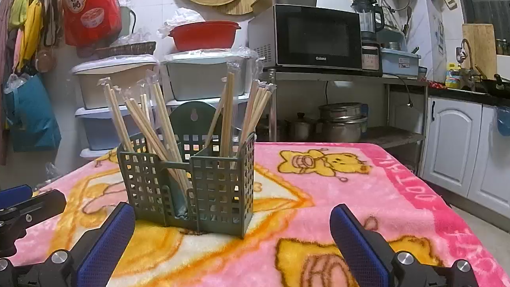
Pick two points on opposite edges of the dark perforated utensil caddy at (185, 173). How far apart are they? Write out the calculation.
Real size ≈ 13.5 cm
Opposite edges: (185, 134), (185, 228)
Size in pixels = 228 − 134 = 94 px
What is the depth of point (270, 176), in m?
0.471
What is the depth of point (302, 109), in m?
1.372
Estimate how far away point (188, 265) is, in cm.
23.6
